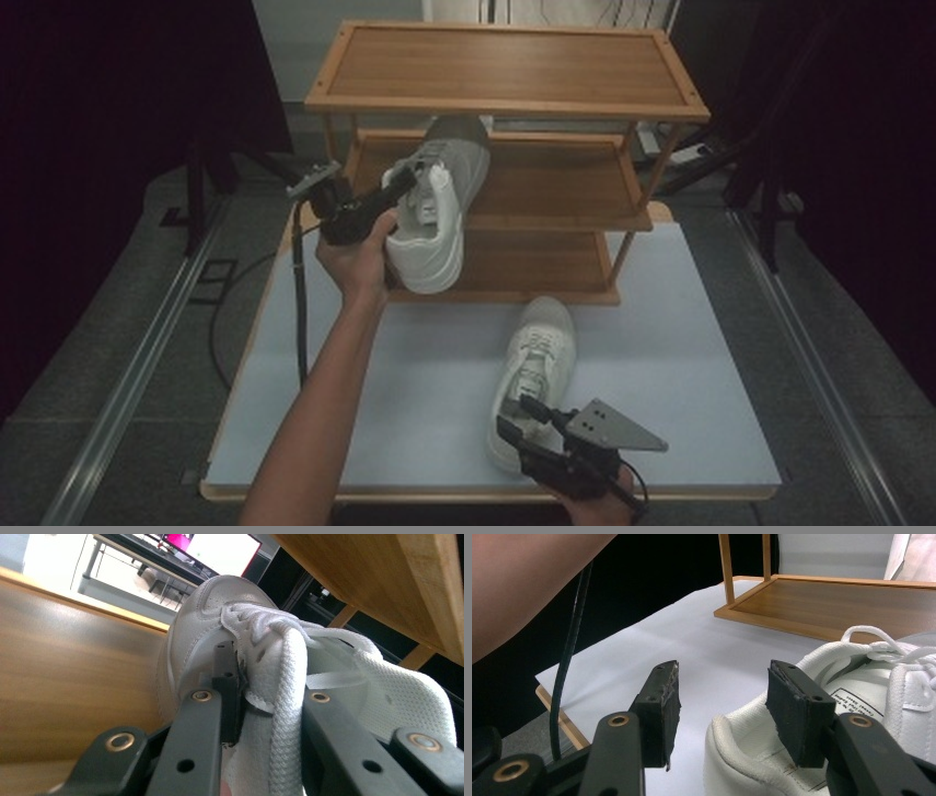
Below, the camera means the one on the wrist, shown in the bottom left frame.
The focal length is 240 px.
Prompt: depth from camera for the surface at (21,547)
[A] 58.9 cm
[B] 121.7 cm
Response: [B]

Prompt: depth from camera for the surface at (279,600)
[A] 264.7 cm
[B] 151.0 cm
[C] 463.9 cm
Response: [B]

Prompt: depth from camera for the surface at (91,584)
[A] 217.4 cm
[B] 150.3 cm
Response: [B]

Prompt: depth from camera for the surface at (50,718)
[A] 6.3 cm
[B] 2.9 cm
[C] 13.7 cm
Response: [C]

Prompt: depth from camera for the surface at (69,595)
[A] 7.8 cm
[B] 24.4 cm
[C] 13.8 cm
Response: [B]

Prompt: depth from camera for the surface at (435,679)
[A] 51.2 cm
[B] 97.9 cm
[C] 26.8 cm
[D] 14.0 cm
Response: [B]

